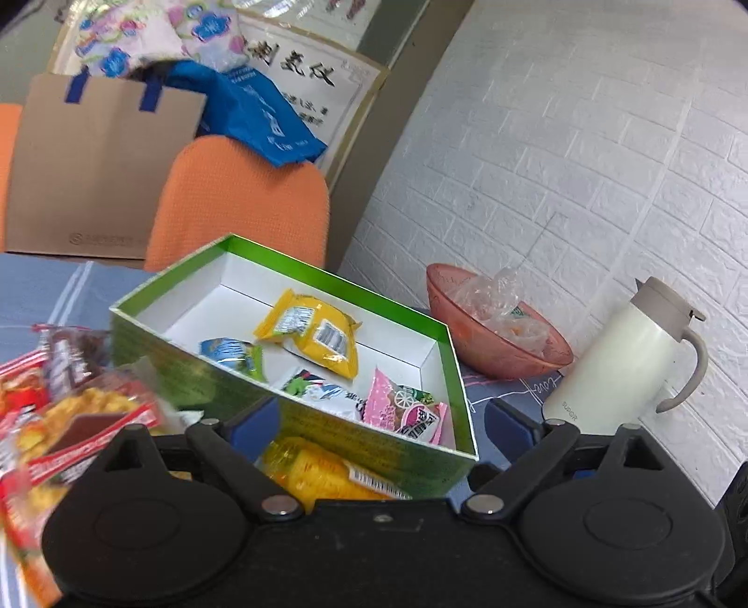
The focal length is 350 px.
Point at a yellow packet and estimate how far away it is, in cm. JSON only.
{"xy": [313, 332], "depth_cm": 31.8}
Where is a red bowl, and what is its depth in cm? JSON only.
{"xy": [496, 337], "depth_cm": 38.6}
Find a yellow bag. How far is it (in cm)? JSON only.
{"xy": [318, 473], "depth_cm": 18.0}
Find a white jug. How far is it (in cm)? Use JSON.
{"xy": [622, 356], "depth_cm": 35.7}
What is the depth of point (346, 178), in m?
1.000
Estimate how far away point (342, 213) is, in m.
1.061
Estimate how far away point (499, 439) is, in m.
0.120
